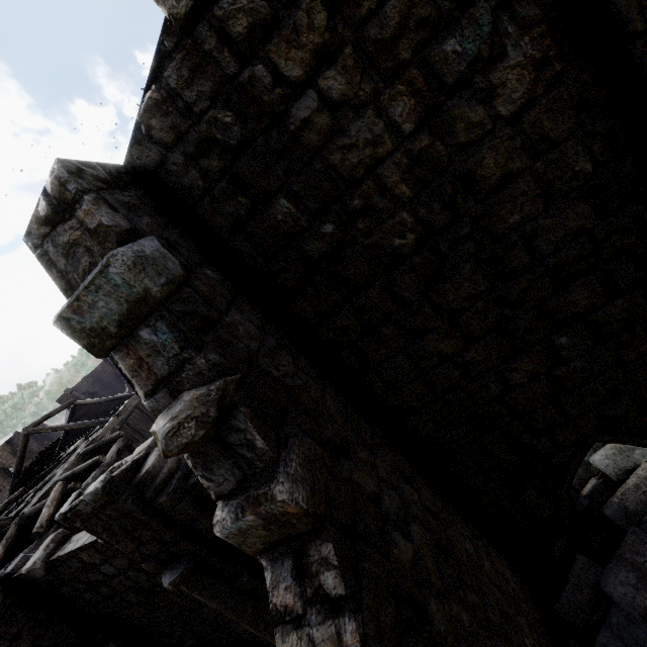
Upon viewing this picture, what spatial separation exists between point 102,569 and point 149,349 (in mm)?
7327

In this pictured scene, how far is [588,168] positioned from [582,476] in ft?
18.7

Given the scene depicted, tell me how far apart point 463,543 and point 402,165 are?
478cm

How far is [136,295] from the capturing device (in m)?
2.41

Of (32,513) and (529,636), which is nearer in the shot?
(529,636)

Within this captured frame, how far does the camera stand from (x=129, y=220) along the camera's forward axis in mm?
2812

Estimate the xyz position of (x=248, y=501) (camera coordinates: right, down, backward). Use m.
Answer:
(-0.57, 1.35, -2.45)

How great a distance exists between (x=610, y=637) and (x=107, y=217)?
8.13 meters

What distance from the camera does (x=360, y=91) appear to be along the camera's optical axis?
9.62 feet

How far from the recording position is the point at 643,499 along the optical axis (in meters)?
5.09

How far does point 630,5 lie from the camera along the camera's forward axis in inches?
95.2

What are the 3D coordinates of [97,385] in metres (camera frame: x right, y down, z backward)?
(-26.08, 7.18, -37.34)

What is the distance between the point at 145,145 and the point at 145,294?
179cm

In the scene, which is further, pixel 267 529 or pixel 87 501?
pixel 87 501

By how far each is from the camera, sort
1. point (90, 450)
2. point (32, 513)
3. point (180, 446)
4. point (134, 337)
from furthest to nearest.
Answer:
point (90, 450)
point (32, 513)
point (134, 337)
point (180, 446)

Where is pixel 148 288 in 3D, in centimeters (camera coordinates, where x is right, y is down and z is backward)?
(-132, -26, -243)

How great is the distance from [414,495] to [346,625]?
2152 mm

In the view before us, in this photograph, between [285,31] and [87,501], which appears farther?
[87,501]

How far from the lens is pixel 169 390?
2.60m

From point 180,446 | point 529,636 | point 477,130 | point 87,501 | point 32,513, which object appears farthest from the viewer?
point 32,513

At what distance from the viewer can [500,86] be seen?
2.87m

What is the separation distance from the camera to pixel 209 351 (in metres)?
2.60

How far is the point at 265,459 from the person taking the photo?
97.3 inches
